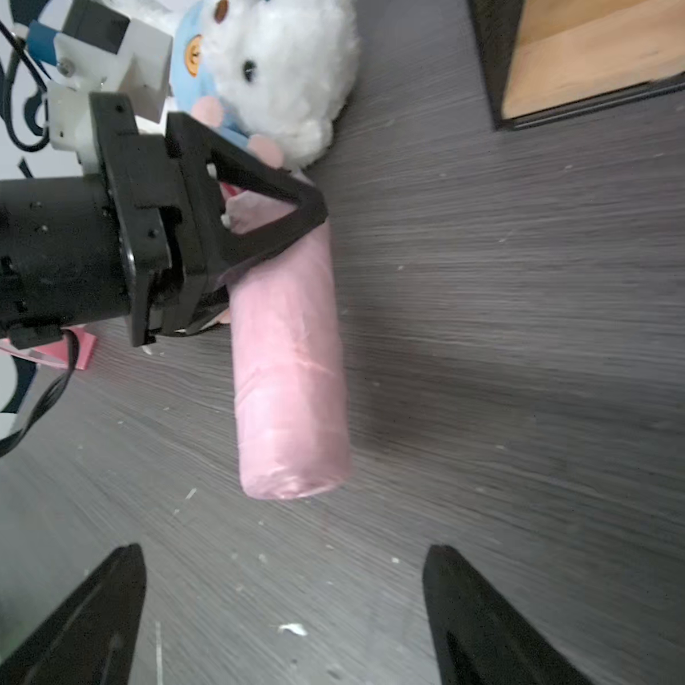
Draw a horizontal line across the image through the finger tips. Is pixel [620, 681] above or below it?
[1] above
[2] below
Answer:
2
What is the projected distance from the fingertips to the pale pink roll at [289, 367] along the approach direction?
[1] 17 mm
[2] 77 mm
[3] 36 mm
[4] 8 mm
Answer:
2
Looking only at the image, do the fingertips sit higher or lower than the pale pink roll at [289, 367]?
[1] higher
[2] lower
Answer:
2
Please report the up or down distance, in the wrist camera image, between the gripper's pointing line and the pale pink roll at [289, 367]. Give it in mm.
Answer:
Up by 9 mm.
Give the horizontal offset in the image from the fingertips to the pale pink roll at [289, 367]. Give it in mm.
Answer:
Left by 2 mm.
